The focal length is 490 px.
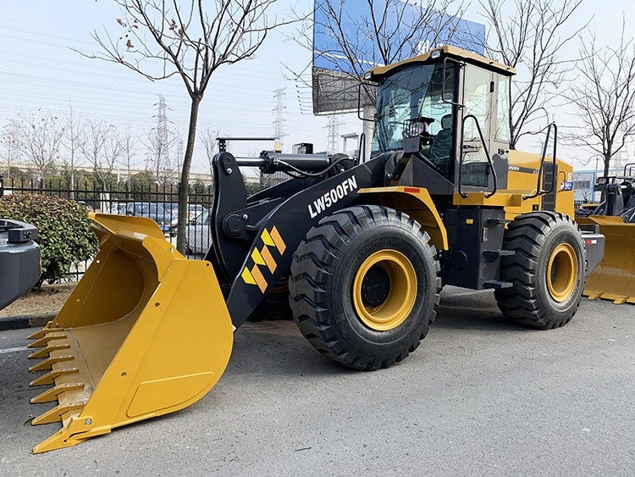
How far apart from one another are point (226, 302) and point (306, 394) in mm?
931

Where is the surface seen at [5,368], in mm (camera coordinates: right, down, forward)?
(-2627, 1098, 4133)

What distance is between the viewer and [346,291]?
3.95 meters

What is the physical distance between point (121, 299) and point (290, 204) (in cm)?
181

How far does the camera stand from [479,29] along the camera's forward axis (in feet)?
38.4

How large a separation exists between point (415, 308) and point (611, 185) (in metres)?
6.70

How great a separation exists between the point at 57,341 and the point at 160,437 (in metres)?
1.62

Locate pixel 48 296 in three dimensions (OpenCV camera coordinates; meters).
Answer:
(-3.60, 0.77, 6.57)

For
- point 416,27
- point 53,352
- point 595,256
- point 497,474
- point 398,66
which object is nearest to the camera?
point 497,474

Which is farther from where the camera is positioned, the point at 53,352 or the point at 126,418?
the point at 53,352

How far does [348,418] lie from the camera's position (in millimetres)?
3365

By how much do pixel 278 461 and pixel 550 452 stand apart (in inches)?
64.7

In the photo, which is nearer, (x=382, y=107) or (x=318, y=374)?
(x=318, y=374)

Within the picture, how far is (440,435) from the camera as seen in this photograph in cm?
315

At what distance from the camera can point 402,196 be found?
475 centimetres

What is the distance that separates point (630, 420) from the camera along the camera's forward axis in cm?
343

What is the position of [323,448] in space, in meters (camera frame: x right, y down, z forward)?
(0.04, 1.27, 2.96)

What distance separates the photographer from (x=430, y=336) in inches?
213

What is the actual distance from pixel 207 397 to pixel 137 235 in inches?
51.0

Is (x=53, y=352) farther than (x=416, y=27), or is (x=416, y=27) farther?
(x=416, y=27)

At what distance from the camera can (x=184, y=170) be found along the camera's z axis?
736cm

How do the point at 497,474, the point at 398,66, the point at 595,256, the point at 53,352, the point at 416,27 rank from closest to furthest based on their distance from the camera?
the point at 497,474, the point at 53,352, the point at 398,66, the point at 595,256, the point at 416,27

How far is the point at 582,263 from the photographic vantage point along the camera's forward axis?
599 cm
